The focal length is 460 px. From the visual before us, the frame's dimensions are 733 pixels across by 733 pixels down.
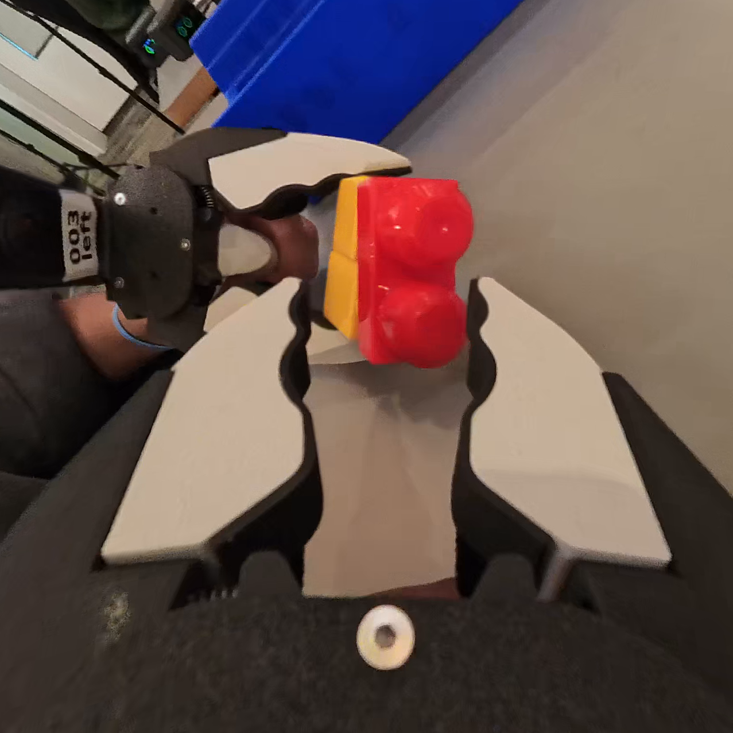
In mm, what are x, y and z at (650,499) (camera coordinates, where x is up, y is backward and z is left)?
(-19, -68, -42)

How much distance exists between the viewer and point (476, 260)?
25.0cm

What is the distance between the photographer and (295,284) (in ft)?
0.389

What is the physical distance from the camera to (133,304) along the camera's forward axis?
23.1 cm

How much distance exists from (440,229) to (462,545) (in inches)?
5.40

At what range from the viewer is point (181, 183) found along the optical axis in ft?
0.689

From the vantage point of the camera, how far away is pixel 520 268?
0.231 meters

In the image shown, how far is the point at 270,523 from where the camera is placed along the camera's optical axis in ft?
0.233

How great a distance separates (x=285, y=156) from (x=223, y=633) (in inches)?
7.48

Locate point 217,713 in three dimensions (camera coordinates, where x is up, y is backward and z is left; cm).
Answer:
(-3.2, -4.9, 1.4)

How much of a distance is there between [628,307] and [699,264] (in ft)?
0.103

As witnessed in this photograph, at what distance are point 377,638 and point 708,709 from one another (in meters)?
0.033

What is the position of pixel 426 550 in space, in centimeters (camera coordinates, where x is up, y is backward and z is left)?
(-8.0, -21.7, -2.8)

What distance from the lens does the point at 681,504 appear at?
6.8 cm

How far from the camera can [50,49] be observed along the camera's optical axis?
3765mm

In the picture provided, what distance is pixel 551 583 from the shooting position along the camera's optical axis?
0.221 feet
